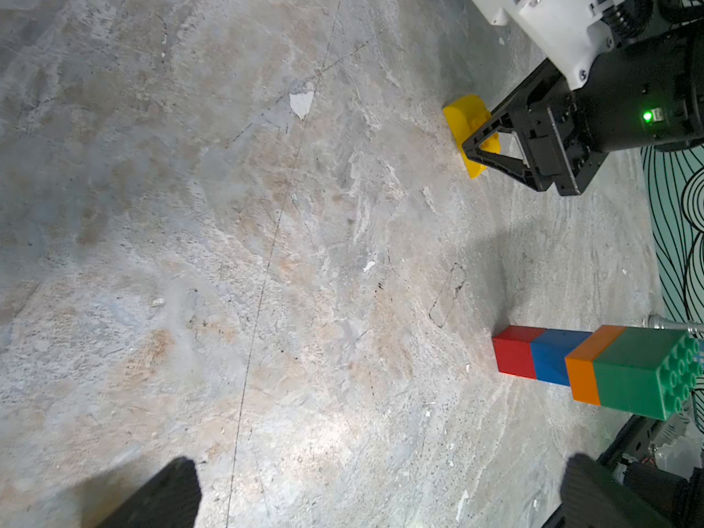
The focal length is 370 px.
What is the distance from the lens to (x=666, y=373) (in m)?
0.216

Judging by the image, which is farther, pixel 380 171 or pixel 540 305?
pixel 540 305

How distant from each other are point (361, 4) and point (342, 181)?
13.1 cm

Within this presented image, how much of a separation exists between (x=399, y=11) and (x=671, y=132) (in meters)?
0.213

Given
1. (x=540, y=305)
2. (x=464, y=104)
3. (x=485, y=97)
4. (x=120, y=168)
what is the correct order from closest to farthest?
(x=120, y=168)
(x=464, y=104)
(x=485, y=97)
(x=540, y=305)

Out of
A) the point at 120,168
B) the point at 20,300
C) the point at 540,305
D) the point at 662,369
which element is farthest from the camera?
the point at 540,305

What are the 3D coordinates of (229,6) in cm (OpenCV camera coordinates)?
(-7.3, -14.5, 22.7)

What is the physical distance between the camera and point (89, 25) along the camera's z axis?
0.629 ft

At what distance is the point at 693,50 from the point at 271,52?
23.5 centimetres

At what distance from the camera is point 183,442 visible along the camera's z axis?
0.204m

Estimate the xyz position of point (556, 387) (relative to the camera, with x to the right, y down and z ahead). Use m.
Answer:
(0.223, 0.126, 0.388)

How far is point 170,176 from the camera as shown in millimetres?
207

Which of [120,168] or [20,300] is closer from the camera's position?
[20,300]

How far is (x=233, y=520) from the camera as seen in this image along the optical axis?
0.706 feet

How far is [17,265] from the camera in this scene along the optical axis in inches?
6.88

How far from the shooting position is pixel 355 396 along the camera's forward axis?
0.259 m

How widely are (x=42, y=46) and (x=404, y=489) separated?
32.5 cm

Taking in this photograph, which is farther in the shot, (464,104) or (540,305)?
(540,305)

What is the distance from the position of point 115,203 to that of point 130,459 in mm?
118

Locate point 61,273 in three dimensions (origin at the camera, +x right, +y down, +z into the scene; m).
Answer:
(-0.133, 0.004, 0.182)

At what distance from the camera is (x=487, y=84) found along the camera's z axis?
35.1cm

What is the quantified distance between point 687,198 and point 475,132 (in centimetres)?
52.4

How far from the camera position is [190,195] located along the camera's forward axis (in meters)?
0.212
